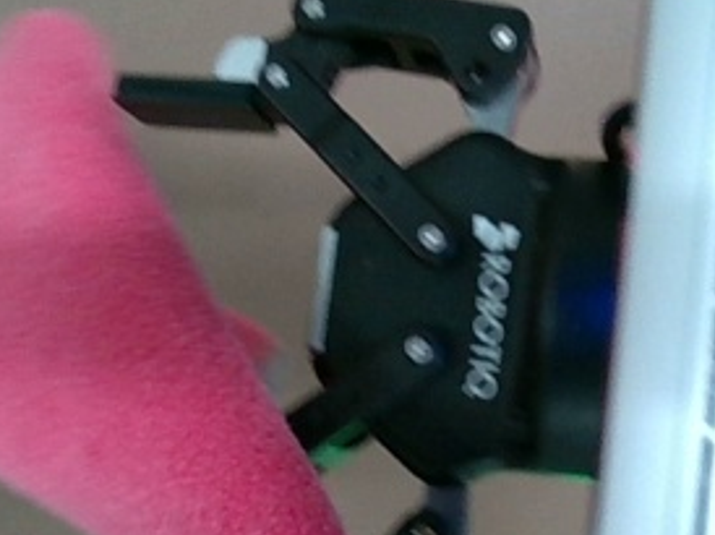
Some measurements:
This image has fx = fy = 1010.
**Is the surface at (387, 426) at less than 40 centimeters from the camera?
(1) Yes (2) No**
(1)

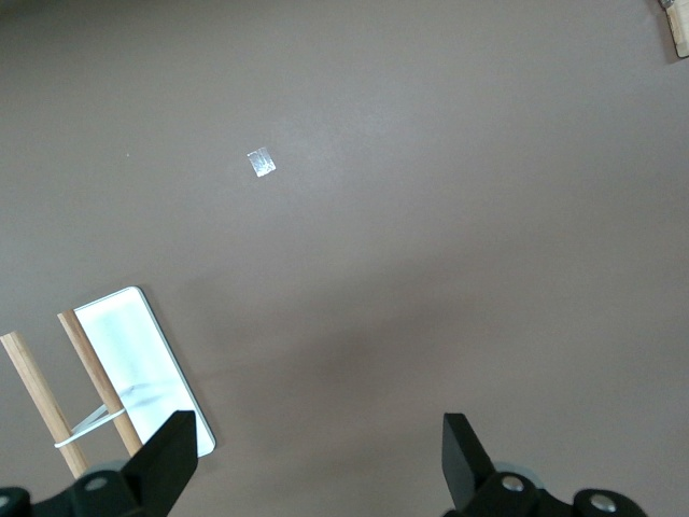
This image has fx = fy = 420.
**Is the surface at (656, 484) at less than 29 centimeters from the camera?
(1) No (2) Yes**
(1)

